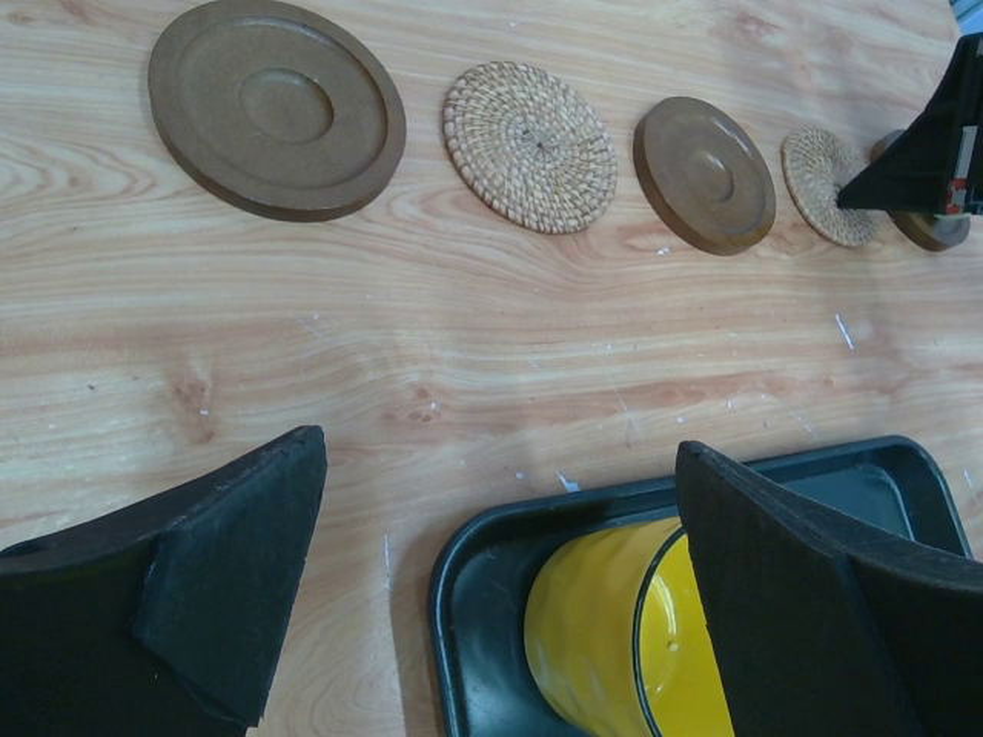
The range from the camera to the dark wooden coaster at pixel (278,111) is 27.0 centimeters.
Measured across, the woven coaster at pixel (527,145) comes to 10.6 centimeters.
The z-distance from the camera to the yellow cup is 18.6 centimeters.
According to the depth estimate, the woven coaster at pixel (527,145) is 32.7 centimeters from the camera.
